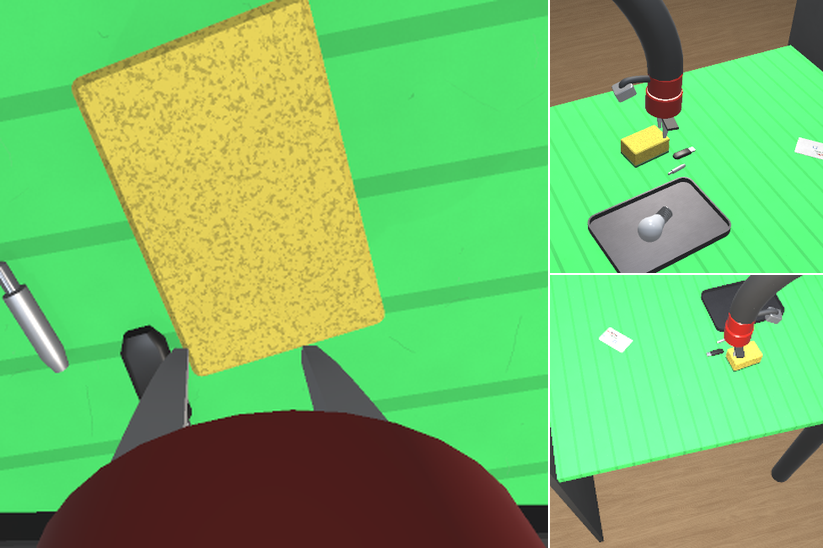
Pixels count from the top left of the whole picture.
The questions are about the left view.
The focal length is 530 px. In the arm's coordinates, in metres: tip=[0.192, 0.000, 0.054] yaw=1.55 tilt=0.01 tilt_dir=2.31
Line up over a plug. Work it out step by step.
Plug: pixel (31, 318)
Going straight down, the gripper lands at: (243, 339)
Error right in the picture ≈ -0.070 m
Error up in the picture ≈ -0.009 m (measured in the arm's xy plane; from this camera angle, the point appears above the landing spot)
Picture right, in the arm's axes = (cos(yaw), sin(yaw)) = (cos(1.55), sin(1.55)) = (0.021, 1.000)
Picture up, in the arm's axes = (-sin(yaw), cos(yaw)) = (-1.000, 0.021)
Move = error right × picture right + error up × picture up = -0.070 × (0.021, 1.000) + (-0.009) × (-1.000, 0.021) = (0.008, -0.070) m
Target = tip + move = (0.192, 0.000) + (0.008, -0.070) = (0.200, -0.070) m
Distance to move = √(0.008² + (-0.070)²) = 0.070 m
Lined up before the move (within 0.02 m)? 0.070 ≥ 0.02, so no
